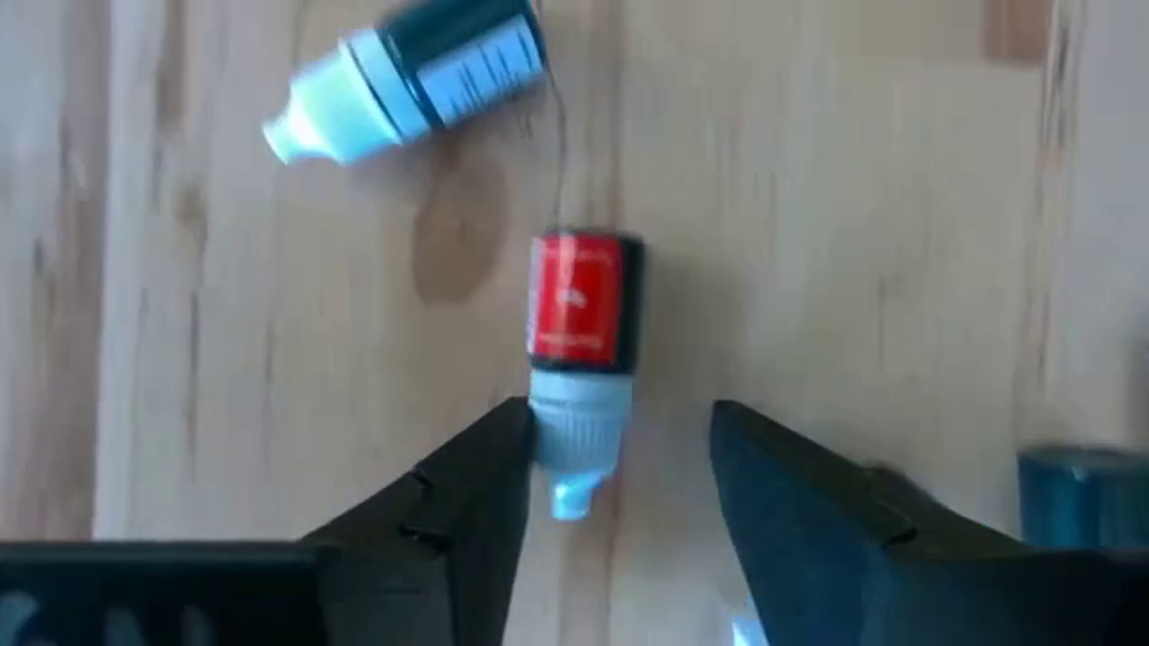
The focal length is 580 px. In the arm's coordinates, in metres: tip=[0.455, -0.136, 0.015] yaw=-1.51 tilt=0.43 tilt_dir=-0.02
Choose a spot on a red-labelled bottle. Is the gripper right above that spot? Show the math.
Red-labelled bottle: at (578, 313)
Going straight down, the gripper lands at: (632, 428)
Gap right in the image ≈ -0.011 m
Gap up in the image ≈ 0.019 m
Image right, in the arm's axes = (cos(yaw), sin(yaw)) = (cos(-1.51), sin(-1.51)) = (0.061, -0.998)
Image up, in the arm's axes = (-sin(yaw), cos(yaw)) = (0.998, 0.061)
Move = gap right × image right + gap up × image up = -0.011 × (0.061, -0.998) + 0.019 × (0.998, 0.061) = (0.018, 0.012) m
Target = tip + move = (0.455, -0.136) + (0.018, 0.012) = (0.473, -0.124) m
Length of the move = √(0.018² + 0.012²) = 0.022 m
Lined up (within 0.02 m)? 0.022 ≥ 0.02, so no
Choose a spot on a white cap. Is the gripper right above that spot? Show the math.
White cap: at (342, 106)
Going straight down, the gripper lands at: (632, 428)
Gap right in the image ≈ -0.048 m
Gap up in the image ≈ 0.051 m
Image right, in the arm's axes = (cos(yaw), sin(yaw)) = (cos(-1.51), sin(-1.51)) = (0.061, -0.998)
Image up, in the arm's axes = (-sin(yaw), cos(yaw)) = (0.998, 0.061)
Move = gap right × image right + gap up × image up = -0.048 × (0.061, -0.998) + 0.051 × (0.998, 0.061) = (0.048, 0.051) m
Target = tip + move = (0.455, -0.136) + (0.048, 0.051) = (0.503, -0.085) m
Length of the move = √(0.048² + 0.051²) = 0.070 m
Lined up (within 0.02 m)? 0.070 ≥ 0.02, so no
